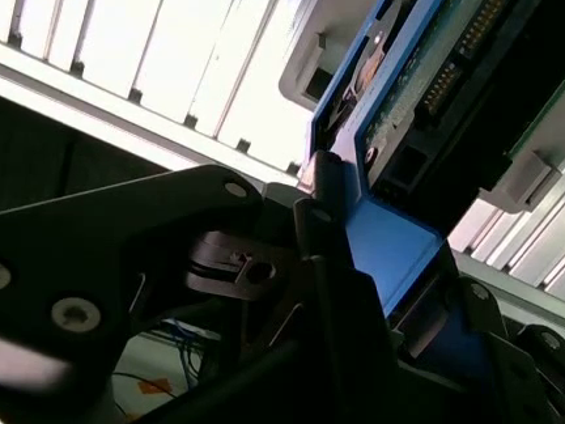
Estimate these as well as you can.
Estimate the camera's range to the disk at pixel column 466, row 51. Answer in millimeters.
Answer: 118 millimeters.
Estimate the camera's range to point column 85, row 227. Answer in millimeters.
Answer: 87 millimeters.
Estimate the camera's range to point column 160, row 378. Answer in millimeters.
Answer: 1443 millimeters.
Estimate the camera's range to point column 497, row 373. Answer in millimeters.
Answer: 87 millimeters.
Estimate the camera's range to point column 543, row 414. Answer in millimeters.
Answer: 80 millimeters.
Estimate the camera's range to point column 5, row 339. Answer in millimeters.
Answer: 65 millimeters.
